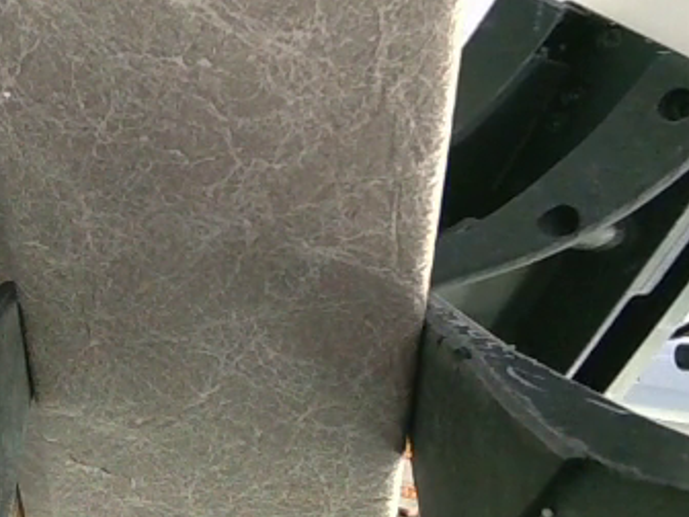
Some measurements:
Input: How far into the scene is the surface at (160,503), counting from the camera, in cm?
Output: 14.4 centimetres
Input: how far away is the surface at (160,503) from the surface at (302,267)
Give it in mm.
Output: 56 millimetres
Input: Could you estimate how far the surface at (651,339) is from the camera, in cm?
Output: 20.1 centimetres
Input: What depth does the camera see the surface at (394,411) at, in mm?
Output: 133 millimetres
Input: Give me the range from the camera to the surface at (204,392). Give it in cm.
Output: 13.1 centimetres
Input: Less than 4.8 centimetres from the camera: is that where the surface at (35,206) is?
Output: no
